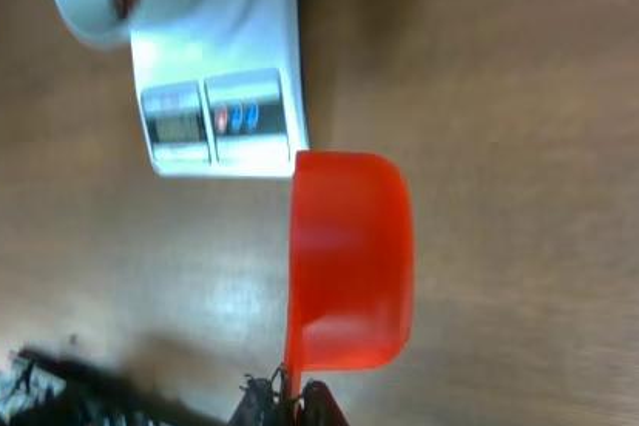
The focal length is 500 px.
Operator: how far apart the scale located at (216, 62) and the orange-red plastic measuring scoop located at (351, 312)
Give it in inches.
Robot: 10.5
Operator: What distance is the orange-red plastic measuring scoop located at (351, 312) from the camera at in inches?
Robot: 3.8
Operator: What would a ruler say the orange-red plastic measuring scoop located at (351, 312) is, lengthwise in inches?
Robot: 1.8
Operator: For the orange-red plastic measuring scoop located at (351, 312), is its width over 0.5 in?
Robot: Yes
